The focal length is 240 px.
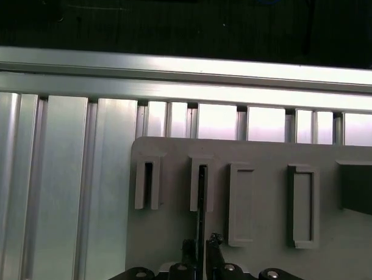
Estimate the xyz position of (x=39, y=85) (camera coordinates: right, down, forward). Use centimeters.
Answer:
(-11.6, -4.3, 18.8)

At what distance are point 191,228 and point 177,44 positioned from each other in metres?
0.96

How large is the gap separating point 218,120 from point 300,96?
0.07 m

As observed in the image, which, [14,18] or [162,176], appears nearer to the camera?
[162,176]

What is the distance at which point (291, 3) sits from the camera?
106.0 cm

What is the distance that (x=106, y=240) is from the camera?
7.09 inches

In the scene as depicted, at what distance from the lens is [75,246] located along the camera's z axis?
0.589 ft

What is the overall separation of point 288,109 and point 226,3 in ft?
3.34

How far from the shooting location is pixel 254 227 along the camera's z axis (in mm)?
181

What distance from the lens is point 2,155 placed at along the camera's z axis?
0.18 m

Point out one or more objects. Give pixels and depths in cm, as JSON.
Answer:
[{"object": "thin blue memory stick", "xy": [202, 186], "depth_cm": 16.0}, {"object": "ribbed metal counter", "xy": [61, 178], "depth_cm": 18.3}, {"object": "grey slotted holder", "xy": [263, 153], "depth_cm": 18.5}]

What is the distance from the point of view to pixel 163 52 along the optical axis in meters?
1.01

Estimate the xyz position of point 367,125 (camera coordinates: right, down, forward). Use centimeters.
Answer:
(14.8, -1.2, 19.7)

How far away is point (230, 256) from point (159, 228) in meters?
0.06

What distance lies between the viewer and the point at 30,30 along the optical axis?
1004 mm

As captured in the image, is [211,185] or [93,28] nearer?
[211,185]

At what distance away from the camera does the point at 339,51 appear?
1056 millimetres

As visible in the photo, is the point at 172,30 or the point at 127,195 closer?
the point at 127,195
